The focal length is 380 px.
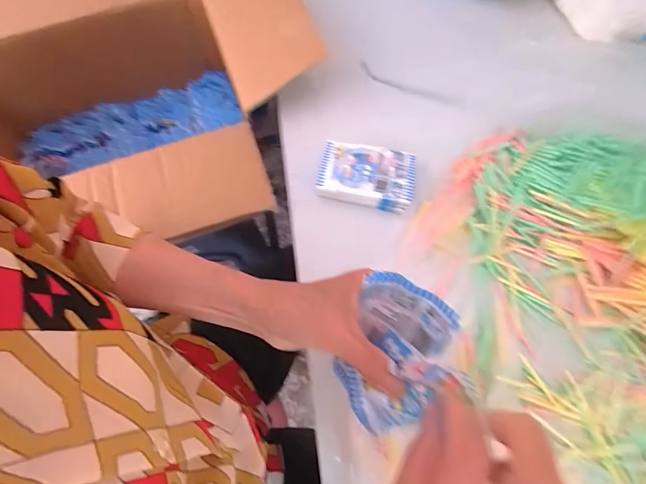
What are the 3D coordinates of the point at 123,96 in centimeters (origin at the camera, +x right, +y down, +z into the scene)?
(-37.3, -27.2, 71.5)

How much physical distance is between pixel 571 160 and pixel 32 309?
49.4 cm

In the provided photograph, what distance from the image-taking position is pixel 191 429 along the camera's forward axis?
0.875 ft

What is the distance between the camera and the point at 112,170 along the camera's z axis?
455 millimetres

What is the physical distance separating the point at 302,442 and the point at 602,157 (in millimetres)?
505

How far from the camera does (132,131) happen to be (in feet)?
2.240

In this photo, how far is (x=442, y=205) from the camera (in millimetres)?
435

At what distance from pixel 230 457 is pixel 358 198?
11.07 inches

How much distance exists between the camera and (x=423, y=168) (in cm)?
47.2

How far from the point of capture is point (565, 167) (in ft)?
1.371

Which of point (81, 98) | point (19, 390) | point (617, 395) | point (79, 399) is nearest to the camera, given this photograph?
point (19, 390)

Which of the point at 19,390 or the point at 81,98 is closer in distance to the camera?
the point at 19,390

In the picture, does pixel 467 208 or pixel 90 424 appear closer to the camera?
pixel 90 424

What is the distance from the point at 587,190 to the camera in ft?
1.327

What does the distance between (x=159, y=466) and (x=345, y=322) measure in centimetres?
13.9

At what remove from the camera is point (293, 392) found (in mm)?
988

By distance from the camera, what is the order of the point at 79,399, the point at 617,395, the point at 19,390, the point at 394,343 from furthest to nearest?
the point at 617,395, the point at 394,343, the point at 79,399, the point at 19,390

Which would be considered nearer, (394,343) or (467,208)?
(394,343)

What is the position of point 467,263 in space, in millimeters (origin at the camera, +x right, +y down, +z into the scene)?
(154, 23, 409)

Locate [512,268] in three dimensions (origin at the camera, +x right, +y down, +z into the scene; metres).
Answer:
(0.199, 0.028, 0.402)

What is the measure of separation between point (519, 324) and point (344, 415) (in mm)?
198

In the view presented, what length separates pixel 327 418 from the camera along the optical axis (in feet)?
1.151

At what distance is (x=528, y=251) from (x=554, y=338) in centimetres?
9.2
